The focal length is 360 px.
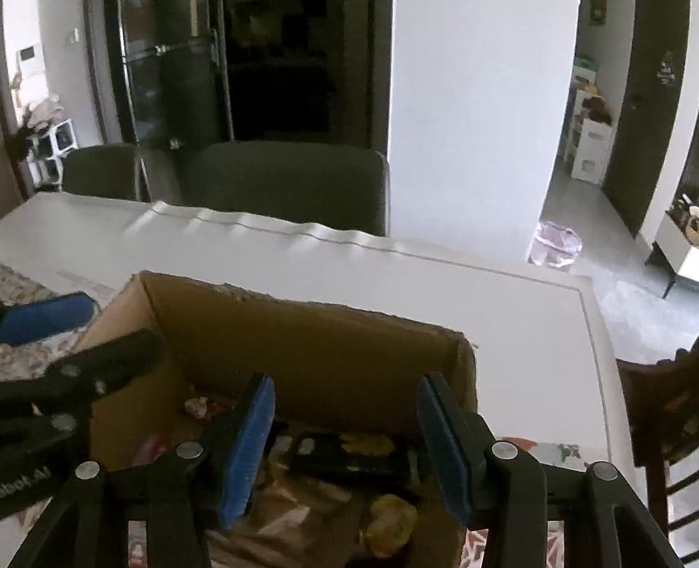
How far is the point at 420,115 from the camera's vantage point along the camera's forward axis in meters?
1.10

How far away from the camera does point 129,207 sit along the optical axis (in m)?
0.65

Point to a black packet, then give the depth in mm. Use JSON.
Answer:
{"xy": [347, 458], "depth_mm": 248}

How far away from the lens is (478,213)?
4.145ft

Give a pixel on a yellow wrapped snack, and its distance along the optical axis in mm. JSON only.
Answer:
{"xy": [391, 522], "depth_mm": 207}

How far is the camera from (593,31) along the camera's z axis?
7.934 feet

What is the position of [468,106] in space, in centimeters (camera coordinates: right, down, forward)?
(38.8, -57.9, 103.4)

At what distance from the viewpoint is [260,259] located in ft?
1.66

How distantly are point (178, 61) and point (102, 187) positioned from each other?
3.268 ft

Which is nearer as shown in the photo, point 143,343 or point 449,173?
point 143,343

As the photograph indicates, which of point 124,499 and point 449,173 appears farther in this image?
point 449,173

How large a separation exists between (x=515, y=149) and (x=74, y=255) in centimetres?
126.8

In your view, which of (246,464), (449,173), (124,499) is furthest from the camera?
(449,173)

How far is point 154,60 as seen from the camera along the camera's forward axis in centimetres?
131.2

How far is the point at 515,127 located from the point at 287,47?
94.8cm

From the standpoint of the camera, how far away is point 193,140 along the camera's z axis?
60.93 inches

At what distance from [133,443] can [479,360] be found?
0.34m

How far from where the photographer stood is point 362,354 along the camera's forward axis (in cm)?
21.9

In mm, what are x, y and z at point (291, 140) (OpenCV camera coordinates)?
(-258, -646, 1522)

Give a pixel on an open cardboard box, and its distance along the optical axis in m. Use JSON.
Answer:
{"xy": [341, 344], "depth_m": 0.218}
